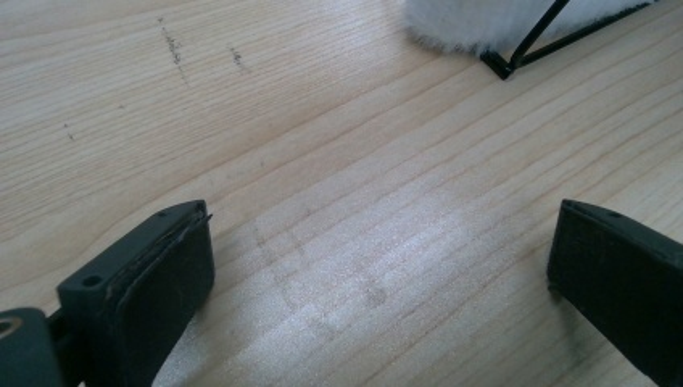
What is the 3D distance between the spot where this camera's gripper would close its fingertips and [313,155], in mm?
28

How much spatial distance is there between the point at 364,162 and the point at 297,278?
0.04 meters

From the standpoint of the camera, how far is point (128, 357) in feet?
0.19

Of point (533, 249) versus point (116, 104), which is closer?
point (533, 249)

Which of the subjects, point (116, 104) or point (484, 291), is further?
point (116, 104)

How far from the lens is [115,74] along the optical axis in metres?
0.13

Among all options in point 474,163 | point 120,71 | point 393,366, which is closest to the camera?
point 393,366

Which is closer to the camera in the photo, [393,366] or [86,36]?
[393,366]

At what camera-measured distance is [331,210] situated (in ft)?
0.35

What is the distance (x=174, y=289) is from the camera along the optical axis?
2.76 inches

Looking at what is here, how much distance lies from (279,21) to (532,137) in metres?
0.11

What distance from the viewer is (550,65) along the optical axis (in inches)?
5.16

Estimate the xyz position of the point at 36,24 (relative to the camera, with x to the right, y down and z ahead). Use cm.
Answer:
(-12.8, -7.1, 14.6)

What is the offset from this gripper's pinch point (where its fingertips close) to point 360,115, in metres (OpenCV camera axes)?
(-0.003, -0.035, 0.009)

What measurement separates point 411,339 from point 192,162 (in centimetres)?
8.7

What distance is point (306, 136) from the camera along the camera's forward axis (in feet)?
0.39

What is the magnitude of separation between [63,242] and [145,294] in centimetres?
6.5

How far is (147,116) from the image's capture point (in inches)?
4.89

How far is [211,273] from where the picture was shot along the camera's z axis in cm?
9.5

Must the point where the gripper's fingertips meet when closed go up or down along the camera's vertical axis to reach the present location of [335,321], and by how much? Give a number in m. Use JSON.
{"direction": "down", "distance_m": 0.027}

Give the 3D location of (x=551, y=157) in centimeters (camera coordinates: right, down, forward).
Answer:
(6.9, -1.2, 11.4)

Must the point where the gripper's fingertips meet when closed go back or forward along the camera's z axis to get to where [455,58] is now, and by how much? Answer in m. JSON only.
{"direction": "forward", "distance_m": 0.020}

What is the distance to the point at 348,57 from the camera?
0.14m

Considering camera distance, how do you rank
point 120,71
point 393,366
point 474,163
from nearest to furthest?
point 393,366, point 474,163, point 120,71

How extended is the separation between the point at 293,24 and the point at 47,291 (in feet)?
0.41

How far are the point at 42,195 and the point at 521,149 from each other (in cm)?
15.6

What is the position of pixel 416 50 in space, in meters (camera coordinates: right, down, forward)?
(0.029, -0.056, 0.136)
